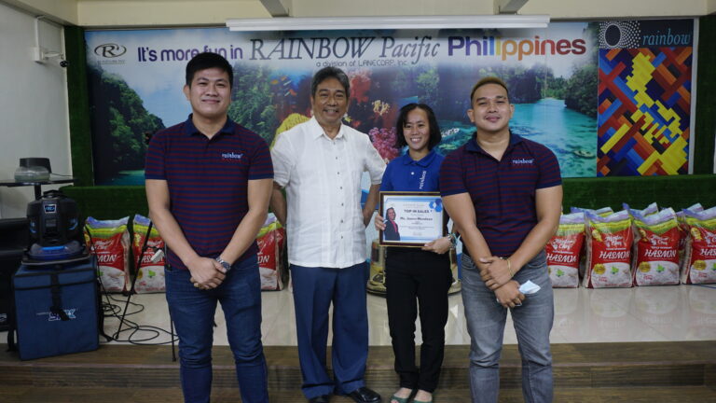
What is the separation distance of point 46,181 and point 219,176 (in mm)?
2352

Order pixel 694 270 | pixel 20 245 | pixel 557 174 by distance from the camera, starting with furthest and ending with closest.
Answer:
pixel 694 270 > pixel 20 245 > pixel 557 174

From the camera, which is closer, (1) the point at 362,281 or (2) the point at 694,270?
(1) the point at 362,281

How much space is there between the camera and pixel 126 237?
4285 mm

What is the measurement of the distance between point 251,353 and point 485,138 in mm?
1307

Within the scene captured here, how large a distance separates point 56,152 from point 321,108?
3792mm

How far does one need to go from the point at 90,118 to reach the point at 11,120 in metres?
0.98

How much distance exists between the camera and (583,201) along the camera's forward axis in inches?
184

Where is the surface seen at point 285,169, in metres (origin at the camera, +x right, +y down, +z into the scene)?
(-0.34, -0.15, 2.37)

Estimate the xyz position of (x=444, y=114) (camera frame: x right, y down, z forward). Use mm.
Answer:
(881, -890, 5145)

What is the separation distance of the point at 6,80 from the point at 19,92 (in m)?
0.20

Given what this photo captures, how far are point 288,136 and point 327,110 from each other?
23 centimetres

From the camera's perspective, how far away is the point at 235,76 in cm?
507

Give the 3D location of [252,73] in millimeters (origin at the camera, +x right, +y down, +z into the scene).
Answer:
(-1072, -1298, 5102)

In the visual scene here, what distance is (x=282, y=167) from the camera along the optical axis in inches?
93.4

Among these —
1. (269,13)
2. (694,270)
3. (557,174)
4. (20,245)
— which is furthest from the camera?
(269,13)

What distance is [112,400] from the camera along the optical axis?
2.62m

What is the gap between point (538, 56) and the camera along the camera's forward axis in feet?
16.6

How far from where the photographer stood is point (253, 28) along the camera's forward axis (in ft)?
15.4

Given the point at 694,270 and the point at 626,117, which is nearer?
the point at 694,270

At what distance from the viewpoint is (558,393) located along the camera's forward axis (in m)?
2.62

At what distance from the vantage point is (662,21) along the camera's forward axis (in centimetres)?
502

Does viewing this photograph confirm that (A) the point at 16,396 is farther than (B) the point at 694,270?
No
